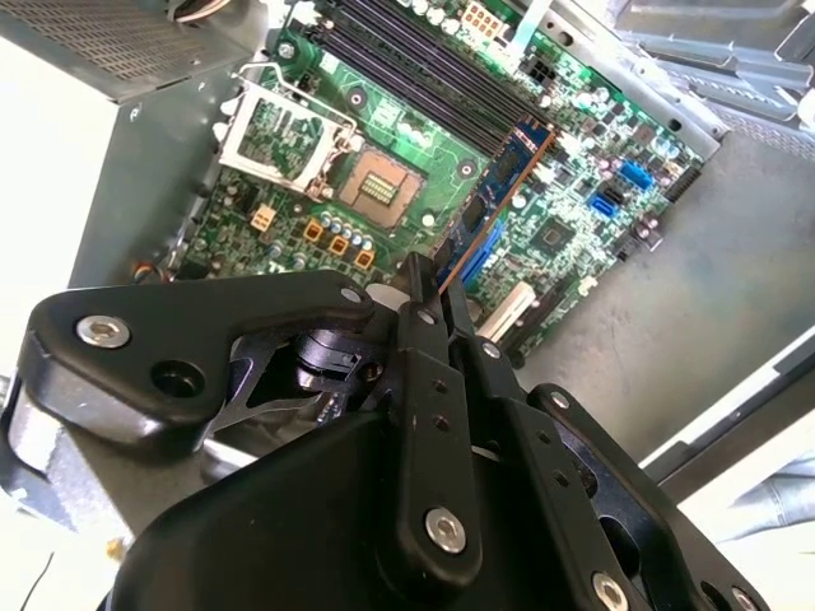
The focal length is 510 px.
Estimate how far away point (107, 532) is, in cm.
6.1
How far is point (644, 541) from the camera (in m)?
0.09
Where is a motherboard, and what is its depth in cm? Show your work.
Position in the image: (377, 115)
Endpoints: (230, 111), (659, 221)
Size in pixels = sqrt((659 - 230)^2 + (221 - 111)^2) = 443 px
Actual size: about 25.6 cm
Distance = focal length * actual size / size in pixels = 510 * 25.6 / 443 = 29.5 cm
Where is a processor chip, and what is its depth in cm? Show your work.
Position in the image: (380, 187)
Endpoints: (351, 170), (409, 205)
Size in pixels = sqrt((409 - 351)^2 + (205 - 170)^2) = 68 px
Actual size: about 4.0 cm
Distance = focal length * actual size / size in pixels = 510 * 4.0 / 68 = 30.0 cm
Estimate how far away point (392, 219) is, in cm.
31.4
